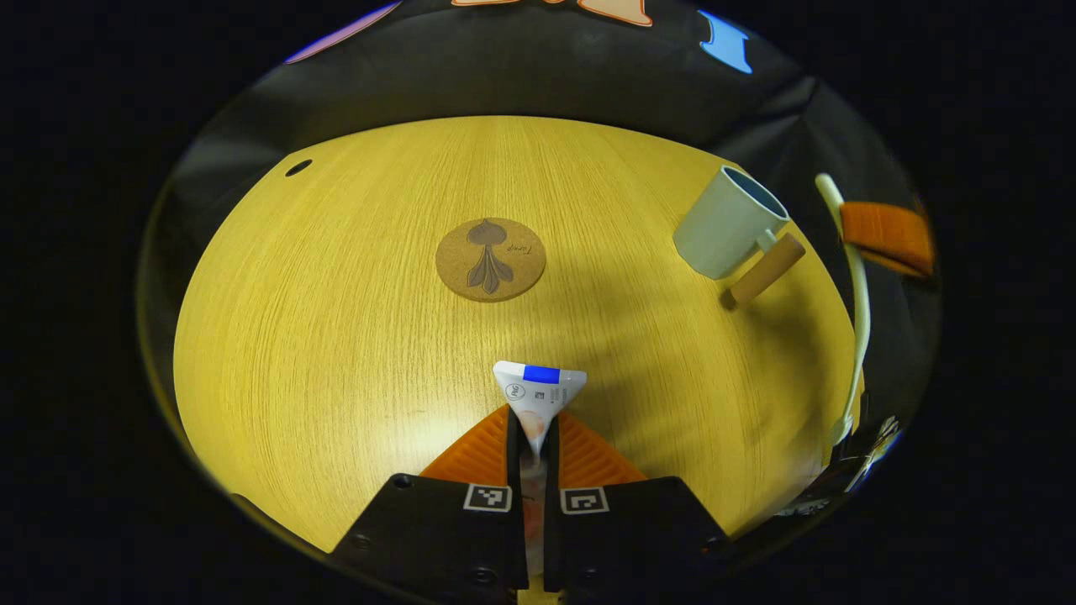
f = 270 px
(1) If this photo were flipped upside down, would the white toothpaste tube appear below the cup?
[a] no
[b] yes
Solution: a
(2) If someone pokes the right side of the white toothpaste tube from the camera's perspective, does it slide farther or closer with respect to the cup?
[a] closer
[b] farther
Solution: b
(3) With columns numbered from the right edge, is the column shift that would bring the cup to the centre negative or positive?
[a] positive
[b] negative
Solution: a
